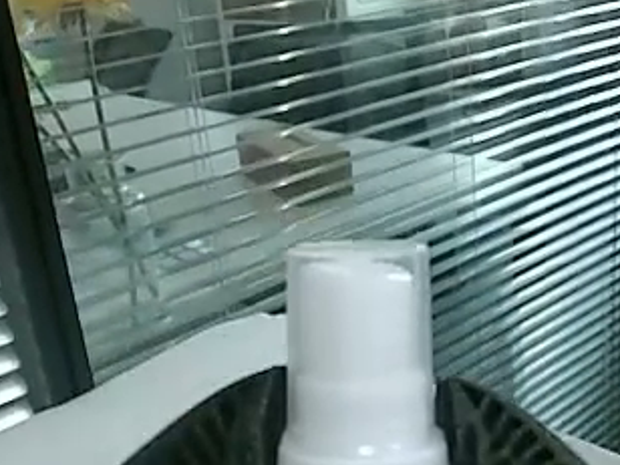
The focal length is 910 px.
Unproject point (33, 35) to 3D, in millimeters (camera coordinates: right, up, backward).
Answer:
(-212, 152, -733)

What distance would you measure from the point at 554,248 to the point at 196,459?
3.838ft

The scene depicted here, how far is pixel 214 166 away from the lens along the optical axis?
854 millimetres

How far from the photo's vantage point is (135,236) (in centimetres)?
81.7

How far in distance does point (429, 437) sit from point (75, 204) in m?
0.685

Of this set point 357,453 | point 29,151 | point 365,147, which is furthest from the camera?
point 365,147

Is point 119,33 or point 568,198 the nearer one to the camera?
point 119,33

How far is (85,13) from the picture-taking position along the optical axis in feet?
2.470

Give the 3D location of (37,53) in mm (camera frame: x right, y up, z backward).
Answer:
(-211, 139, -739)

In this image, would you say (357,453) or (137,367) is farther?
(137,367)

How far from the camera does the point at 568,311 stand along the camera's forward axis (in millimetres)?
1276

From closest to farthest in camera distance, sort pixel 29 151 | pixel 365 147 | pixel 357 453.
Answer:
pixel 357 453 → pixel 29 151 → pixel 365 147

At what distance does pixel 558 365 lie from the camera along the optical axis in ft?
4.217

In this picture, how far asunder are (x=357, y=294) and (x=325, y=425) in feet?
0.061

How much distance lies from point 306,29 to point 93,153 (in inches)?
9.77

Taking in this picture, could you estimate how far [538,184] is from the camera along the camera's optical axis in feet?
3.851

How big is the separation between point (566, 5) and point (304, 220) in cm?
48.3

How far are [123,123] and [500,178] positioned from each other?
0.515 m

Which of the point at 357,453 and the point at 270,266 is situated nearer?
the point at 357,453

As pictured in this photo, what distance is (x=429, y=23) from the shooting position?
0.996m

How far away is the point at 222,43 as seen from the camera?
835mm

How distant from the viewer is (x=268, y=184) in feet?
2.947

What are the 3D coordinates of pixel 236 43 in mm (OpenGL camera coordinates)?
(-66, 173, -845)
